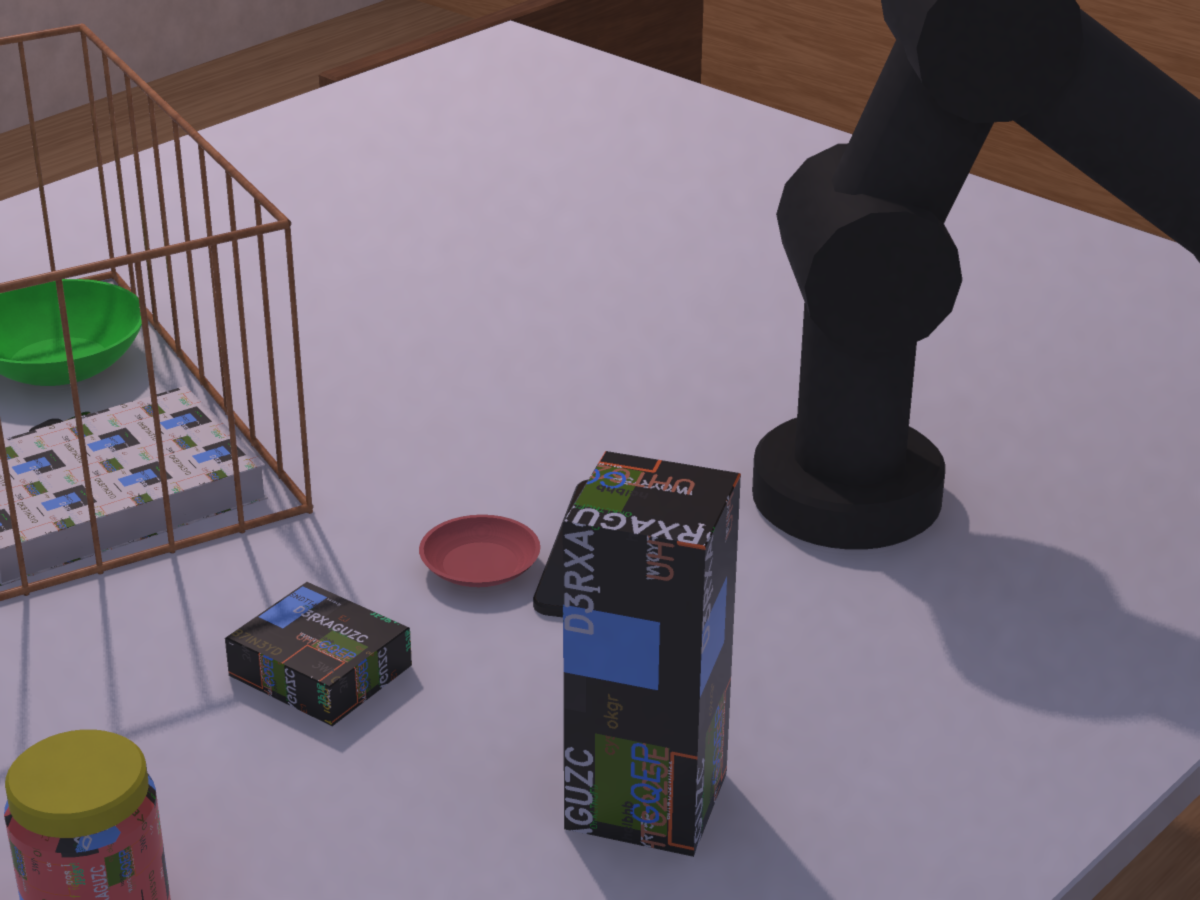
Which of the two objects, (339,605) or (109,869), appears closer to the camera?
(109,869)

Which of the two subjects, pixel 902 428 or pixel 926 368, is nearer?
pixel 902 428

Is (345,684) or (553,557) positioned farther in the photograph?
(553,557)

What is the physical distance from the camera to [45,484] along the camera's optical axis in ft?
4.50

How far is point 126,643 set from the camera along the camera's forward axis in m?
1.27

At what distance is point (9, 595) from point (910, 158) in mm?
615

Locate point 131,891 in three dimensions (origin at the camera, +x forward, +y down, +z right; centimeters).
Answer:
(101.5, 21.4, -22.7)

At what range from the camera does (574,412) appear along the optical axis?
150.9 cm

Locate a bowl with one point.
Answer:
[40, 332]

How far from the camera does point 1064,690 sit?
123.4cm

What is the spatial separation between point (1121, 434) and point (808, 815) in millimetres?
481

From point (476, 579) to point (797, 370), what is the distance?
360mm

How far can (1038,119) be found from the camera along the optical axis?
123.6 cm

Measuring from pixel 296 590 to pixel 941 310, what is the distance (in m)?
0.43

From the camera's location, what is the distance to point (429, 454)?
1.46 metres

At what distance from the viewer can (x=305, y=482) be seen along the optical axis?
1.38m

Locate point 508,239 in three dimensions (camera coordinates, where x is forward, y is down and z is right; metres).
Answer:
(1.754, -0.176, -0.077)

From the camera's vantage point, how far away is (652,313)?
164.1cm
